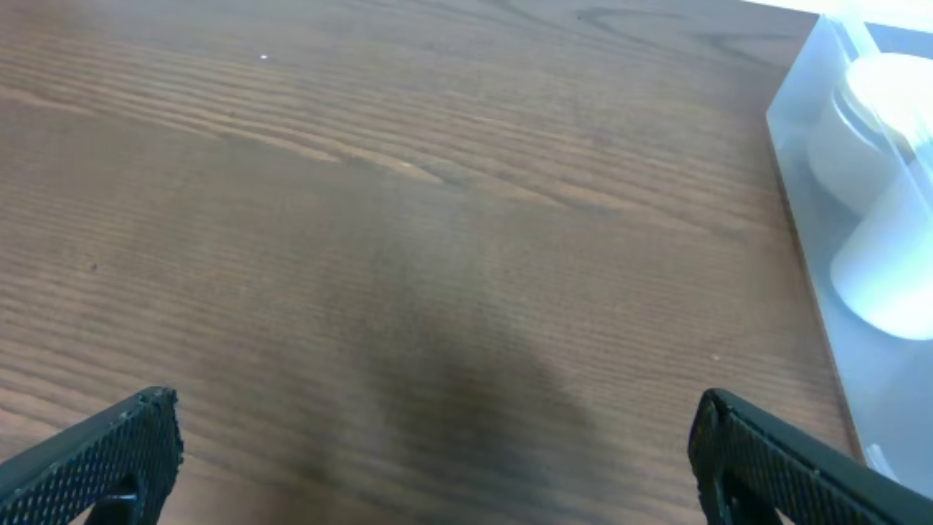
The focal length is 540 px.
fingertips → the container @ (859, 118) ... 29.3 cm
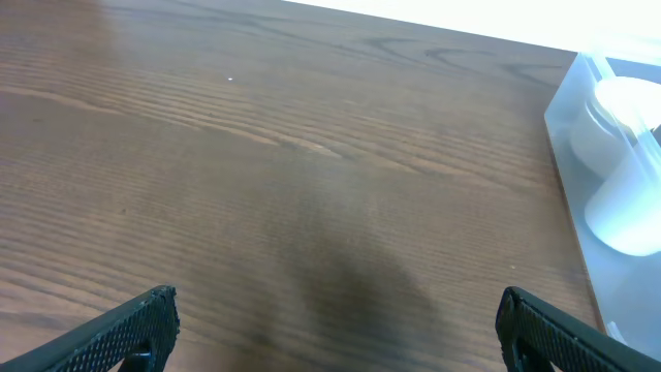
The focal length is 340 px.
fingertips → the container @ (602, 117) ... 29.2 cm
